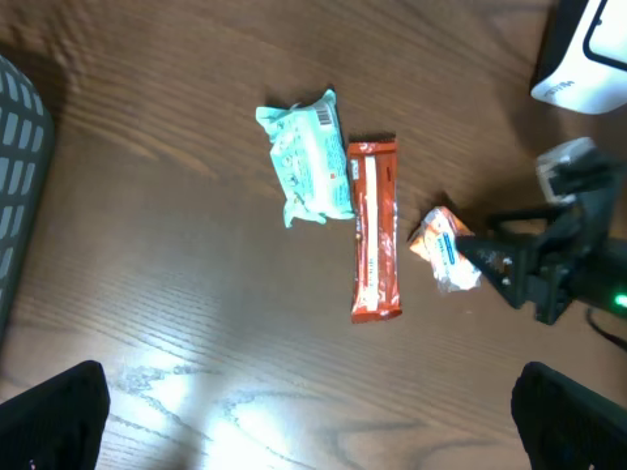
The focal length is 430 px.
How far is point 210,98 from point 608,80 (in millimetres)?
374

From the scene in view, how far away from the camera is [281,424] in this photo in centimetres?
43.7

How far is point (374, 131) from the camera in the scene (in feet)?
1.42

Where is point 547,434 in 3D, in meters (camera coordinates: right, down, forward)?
(0.046, 0.039, 0.082)

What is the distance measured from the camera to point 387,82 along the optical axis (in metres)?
0.43

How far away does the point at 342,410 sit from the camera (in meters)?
0.44

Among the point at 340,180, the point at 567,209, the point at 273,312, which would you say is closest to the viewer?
the point at 567,209

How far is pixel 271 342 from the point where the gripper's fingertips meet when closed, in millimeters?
347

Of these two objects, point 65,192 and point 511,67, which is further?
point 511,67

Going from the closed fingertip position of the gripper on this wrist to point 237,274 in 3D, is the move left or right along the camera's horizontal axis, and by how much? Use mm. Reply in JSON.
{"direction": "left", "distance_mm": 74}

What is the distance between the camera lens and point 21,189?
345 millimetres

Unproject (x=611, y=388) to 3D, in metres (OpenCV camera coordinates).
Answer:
(0.337, 0.173, 0.478)

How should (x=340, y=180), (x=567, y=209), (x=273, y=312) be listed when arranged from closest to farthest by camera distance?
(x=567, y=209), (x=340, y=180), (x=273, y=312)

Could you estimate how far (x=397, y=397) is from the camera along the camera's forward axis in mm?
450

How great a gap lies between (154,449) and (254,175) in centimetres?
29.3

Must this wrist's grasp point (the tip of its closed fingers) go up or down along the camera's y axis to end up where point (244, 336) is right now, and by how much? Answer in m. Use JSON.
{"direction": "down", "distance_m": 0.068}

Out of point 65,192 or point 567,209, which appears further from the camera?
point 65,192

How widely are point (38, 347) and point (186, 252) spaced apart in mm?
169

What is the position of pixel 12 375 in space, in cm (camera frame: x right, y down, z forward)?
(-29.2, 13.6, 40.3)

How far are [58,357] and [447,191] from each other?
0.42 meters

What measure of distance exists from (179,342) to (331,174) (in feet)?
0.73

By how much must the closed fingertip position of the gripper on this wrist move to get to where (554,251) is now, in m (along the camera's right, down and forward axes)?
(0.188, -0.021, 0.233)

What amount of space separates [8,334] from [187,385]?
177 mm

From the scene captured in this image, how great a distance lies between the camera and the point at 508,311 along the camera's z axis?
460 millimetres

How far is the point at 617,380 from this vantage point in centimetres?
47.9

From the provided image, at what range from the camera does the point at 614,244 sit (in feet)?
1.05

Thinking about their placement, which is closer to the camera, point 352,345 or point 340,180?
point 340,180
